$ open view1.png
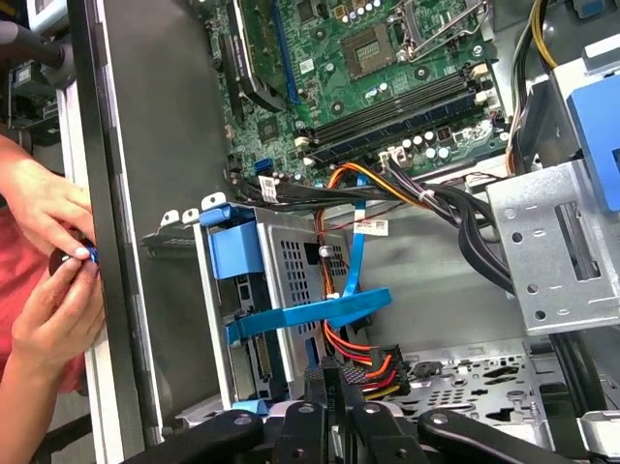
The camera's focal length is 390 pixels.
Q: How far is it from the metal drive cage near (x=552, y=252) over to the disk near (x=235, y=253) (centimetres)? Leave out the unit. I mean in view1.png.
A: 15.0
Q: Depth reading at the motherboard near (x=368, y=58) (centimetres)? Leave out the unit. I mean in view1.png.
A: 33.5
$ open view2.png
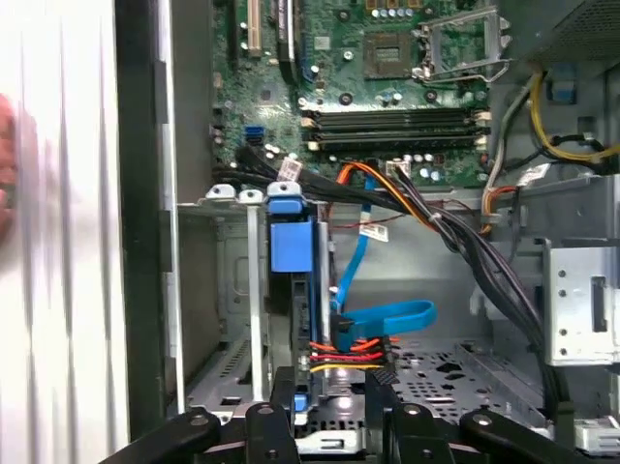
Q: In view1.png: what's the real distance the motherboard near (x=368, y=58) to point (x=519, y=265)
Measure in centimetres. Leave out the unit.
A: 25.3
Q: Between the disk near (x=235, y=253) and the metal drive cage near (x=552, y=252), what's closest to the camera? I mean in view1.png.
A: metal drive cage
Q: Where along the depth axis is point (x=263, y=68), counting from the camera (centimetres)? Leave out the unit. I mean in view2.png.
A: 35.1
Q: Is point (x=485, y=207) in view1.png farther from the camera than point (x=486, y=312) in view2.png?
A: No.
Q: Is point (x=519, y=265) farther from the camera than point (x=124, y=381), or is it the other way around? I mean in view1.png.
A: point (x=124, y=381)
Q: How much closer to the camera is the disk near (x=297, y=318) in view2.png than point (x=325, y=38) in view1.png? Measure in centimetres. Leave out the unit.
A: 14.3
